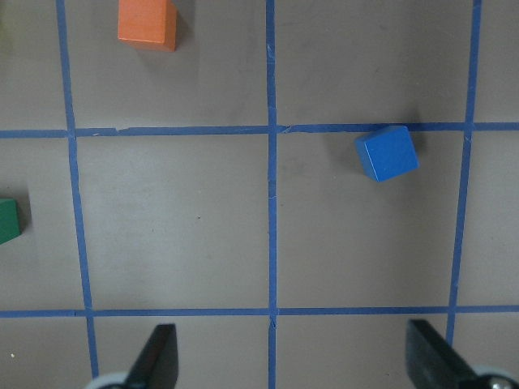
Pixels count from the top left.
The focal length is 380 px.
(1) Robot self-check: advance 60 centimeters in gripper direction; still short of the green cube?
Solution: no
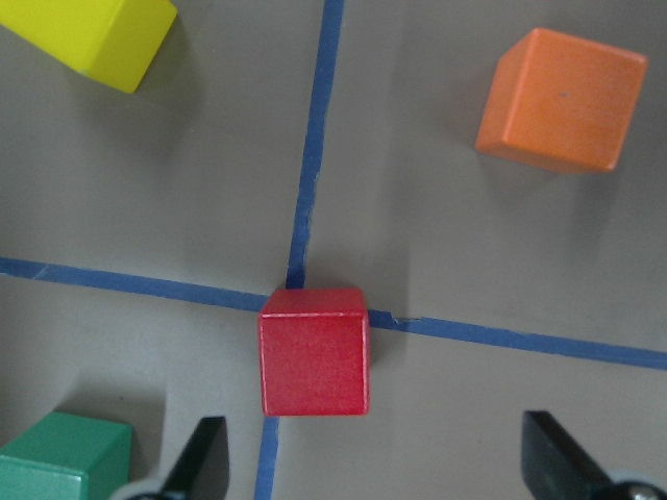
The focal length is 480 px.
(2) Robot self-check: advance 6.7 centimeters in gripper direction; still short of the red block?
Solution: no
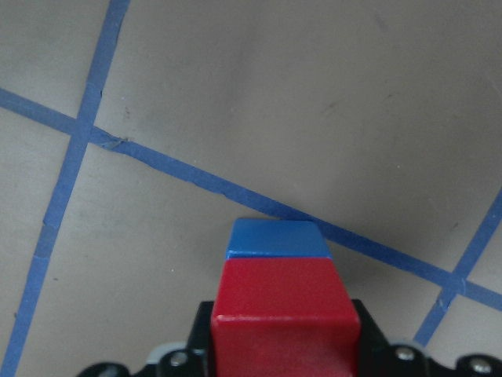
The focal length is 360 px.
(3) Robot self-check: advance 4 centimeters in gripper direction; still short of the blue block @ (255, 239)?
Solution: no
